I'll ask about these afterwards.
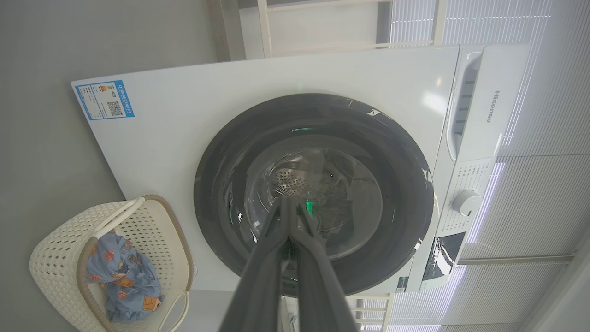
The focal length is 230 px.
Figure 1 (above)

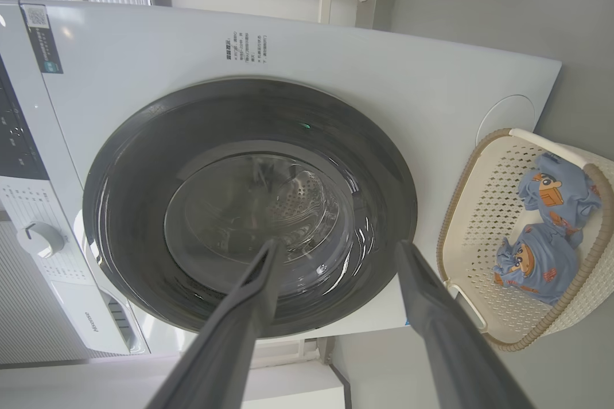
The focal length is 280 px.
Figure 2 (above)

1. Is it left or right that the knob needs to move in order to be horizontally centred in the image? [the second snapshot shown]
right
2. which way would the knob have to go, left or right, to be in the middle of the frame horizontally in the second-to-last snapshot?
left
